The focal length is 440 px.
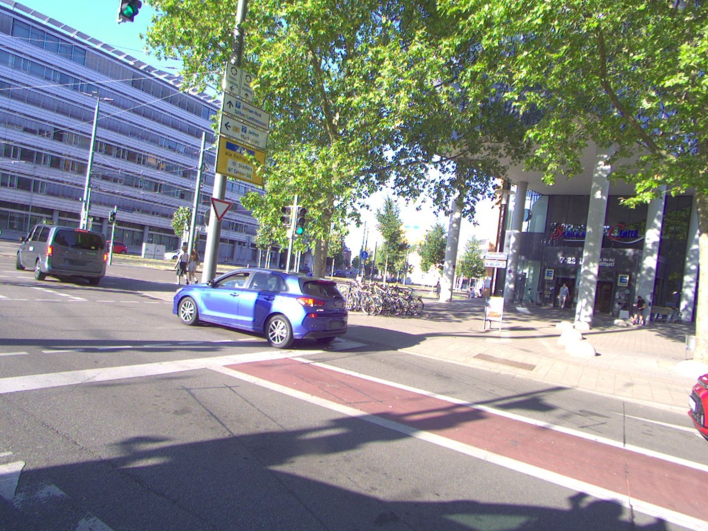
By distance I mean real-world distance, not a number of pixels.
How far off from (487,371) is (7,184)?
2377 inches

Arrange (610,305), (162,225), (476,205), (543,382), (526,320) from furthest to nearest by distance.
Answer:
(162,225)
(610,305)
(526,320)
(476,205)
(543,382)

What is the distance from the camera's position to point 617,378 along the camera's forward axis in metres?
9.11

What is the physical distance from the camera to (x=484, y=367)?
9072 mm

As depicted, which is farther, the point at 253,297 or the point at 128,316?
the point at 128,316

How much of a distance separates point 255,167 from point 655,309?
99.5 ft

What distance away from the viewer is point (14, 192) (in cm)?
5052

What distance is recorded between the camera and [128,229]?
62.7 metres

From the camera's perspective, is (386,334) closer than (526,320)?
Yes

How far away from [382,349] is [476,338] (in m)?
4.52

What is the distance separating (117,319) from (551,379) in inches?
357

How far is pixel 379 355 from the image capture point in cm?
909

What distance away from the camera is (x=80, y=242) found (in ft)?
47.7

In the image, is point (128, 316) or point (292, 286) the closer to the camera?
point (292, 286)

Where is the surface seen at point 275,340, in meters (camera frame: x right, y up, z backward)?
(-1.53, -1.38, -8.37)

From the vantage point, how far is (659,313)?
103 ft

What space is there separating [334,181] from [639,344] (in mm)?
14119

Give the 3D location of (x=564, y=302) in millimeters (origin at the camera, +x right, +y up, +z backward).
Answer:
(15874, -2711, -33088)

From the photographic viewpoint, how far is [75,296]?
39.4 feet

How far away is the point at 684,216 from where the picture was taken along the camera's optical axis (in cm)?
3681

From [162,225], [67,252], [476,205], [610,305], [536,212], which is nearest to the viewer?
[67,252]

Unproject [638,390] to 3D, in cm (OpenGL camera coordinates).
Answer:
(537, -228, -824)

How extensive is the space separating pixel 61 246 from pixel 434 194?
14.2 m
